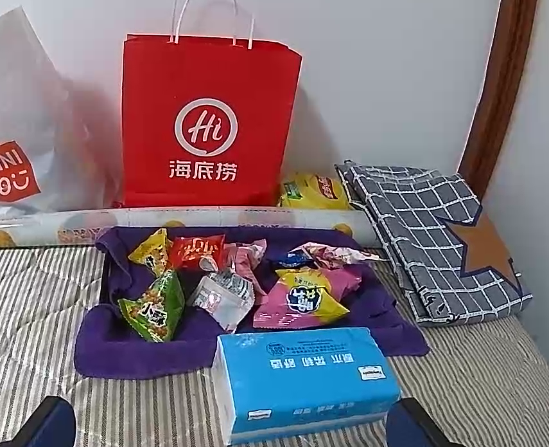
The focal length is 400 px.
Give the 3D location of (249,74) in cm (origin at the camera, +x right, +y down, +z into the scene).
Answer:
(-2.8, -19.7, 49.2)

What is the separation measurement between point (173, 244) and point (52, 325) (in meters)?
0.17

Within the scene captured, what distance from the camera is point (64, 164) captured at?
0.47 m

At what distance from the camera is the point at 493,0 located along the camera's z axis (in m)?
0.62

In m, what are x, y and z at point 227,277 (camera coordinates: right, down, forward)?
(-0.050, 0.058, 0.422)

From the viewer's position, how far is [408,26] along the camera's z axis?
2.064ft

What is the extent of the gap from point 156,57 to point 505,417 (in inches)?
24.04

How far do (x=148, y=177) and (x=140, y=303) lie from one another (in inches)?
8.63

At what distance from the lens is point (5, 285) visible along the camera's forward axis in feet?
1.33

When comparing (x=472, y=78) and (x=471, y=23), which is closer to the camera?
(x=471, y=23)

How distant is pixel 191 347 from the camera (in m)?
0.35

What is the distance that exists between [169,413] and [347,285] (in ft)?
0.78

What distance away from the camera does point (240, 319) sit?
41.0 cm

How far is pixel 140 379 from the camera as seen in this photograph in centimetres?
34.0

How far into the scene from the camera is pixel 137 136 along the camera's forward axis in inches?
19.88

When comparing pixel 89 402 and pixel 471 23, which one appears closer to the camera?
pixel 89 402

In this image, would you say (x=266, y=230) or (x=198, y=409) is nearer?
(x=198, y=409)

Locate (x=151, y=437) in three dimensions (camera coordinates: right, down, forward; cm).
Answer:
(-10.3, 18.1, 29.0)

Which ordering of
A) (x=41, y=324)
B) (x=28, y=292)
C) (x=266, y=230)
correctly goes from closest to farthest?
(x=41, y=324)
(x=28, y=292)
(x=266, y=230)

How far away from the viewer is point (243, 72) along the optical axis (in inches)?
19.25

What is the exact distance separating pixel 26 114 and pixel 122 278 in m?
0.24

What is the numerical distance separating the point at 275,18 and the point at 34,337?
1.856ft

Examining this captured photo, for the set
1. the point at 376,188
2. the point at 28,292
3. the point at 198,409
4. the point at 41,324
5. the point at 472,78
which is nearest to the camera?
the point at 198,409
